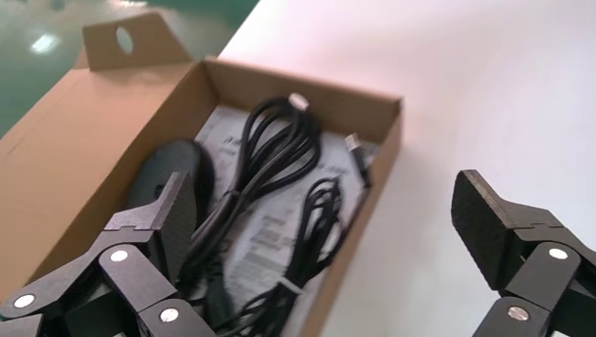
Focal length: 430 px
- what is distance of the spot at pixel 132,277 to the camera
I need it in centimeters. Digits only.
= 10
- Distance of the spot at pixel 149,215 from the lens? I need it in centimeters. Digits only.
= 13
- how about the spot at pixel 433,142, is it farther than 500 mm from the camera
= no
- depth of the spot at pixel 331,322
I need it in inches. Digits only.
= 11
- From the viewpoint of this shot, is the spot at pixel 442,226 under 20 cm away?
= no
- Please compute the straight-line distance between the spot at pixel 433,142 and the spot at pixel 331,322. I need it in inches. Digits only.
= 6
